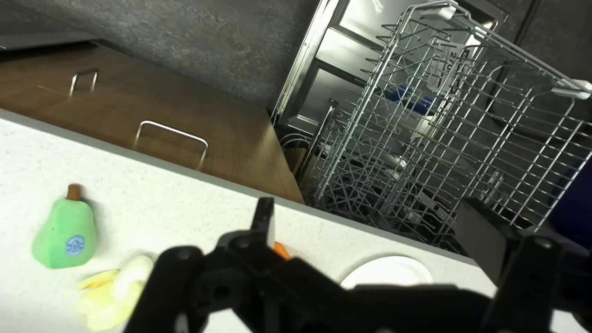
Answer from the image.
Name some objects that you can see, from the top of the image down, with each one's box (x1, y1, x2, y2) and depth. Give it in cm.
wooden cabinet: [0, 44, 302, 203], 64.9 cm
green pear plush toy: [32, 185, 97, 269], 39.8 cm
yellow banana plush toy: [76, 255, 154, 331], 44.1 cm
white plate: [341, 256, 433, 290], 56.4 cm

